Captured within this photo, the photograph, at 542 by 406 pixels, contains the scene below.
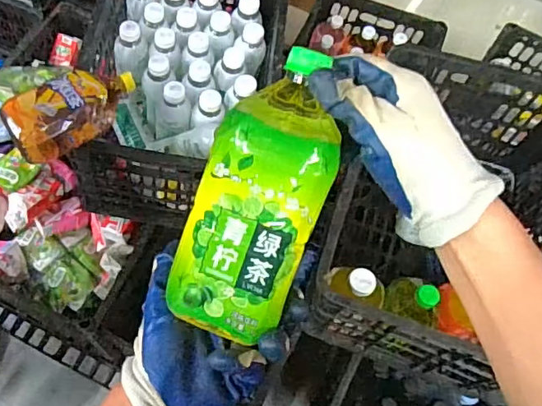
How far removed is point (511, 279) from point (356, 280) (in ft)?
1.637

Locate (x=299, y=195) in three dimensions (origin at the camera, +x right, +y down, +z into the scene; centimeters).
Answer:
(1.7, -0.6, 35.5)

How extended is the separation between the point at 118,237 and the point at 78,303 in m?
0.166

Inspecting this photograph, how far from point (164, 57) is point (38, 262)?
52.1 cm

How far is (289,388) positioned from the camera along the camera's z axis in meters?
1.328

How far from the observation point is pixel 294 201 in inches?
13.97

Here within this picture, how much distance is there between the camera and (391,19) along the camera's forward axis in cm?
143.1

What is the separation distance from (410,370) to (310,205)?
0.717 metres

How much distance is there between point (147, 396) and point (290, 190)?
0.182 meters

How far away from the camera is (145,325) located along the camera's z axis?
399mm

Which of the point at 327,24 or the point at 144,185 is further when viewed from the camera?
the point at 327,24

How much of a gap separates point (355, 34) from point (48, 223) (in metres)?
0.940

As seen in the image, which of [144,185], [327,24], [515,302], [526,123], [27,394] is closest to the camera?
[515,302]

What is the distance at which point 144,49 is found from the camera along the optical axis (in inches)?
39.60

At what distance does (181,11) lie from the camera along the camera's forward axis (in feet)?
3.376

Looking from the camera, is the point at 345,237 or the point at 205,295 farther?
the point at 345,237

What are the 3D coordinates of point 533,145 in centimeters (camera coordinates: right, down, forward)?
(46.6, -10.8, 103.5)

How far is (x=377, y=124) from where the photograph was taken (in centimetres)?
33.9

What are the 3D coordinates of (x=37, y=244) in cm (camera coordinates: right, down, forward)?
(-51.9, 9.3, 110.3)

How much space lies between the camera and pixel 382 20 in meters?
1.438

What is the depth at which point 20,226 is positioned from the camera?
3.617 feet

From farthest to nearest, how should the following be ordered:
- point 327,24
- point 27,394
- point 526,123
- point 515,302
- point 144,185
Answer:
point 327,24 > point 27,394 > point 526,123 > point 144,185 > point 515,302

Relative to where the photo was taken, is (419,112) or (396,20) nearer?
(419,112)
